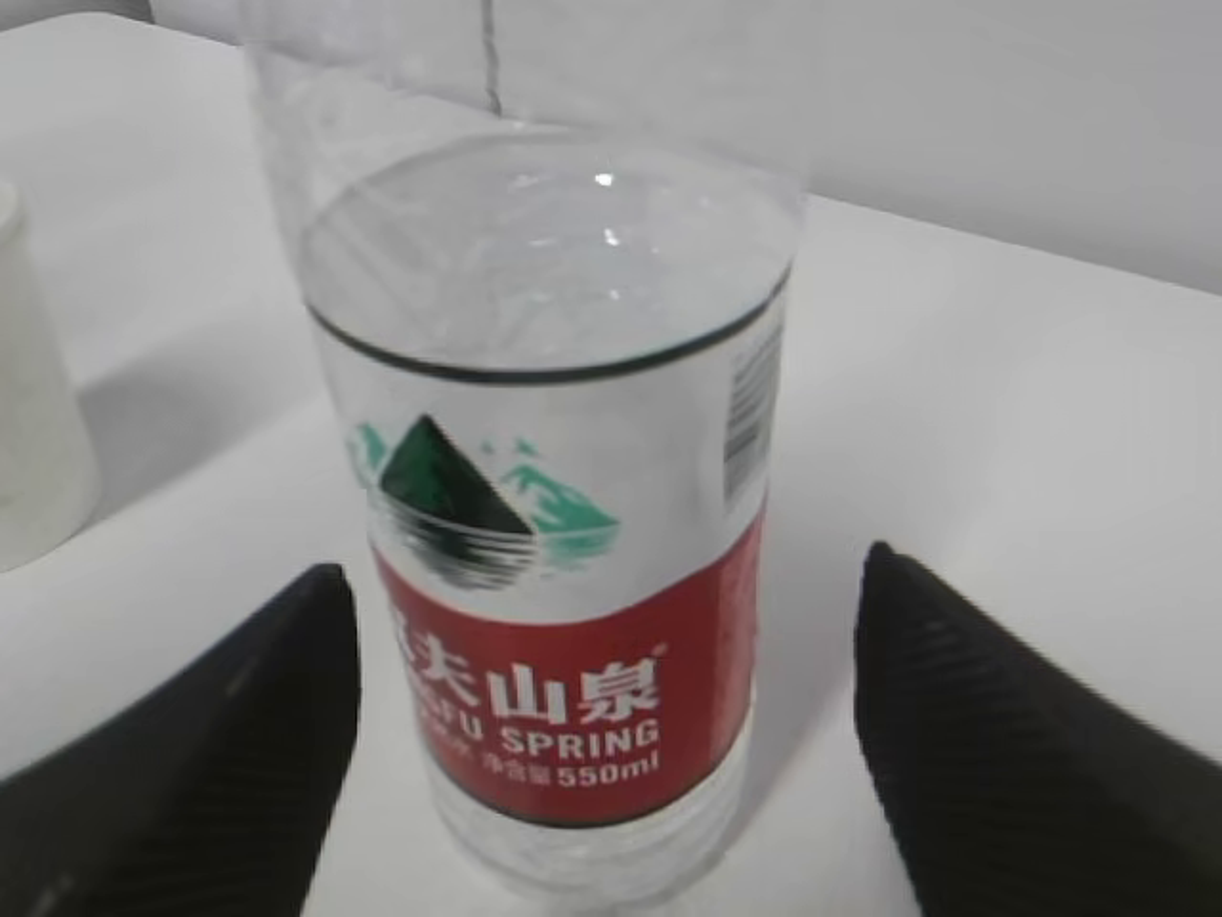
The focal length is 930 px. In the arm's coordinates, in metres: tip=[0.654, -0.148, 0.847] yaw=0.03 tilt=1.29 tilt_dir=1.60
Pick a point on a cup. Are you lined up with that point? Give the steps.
Cup: pixel (29, 402)
Going straight down, the gripper lands at: (596, 880)
Offset right in the image ≈ -0.150 m
Offset up in the image ≈ 0.125 m
Image right, in the arm's axes = (cos(yaw), sin(yaw)) = (cos(0.03), sin(0.03)) = (1.000, 0.030)
Image up, in the arm's axes = (-sin(yaw), cos(yaw)) = (-0.030, 1.000)
Move = offset right × image right + offset up × image up = -0.150 × (1.000, 0.030) + 0.125 × (-0.030, 1.000) = (-0.154, 0.120) m
Goal = tip + move = (0.654, -0.148) + (-0.154, 0.120) = (0.500, -0.028) m
Length of the move = √((-0.154)² + 0.120²) = 0.195 m
Lined up (within 0.02 m)? 0.195 ≥ 0.02, so no
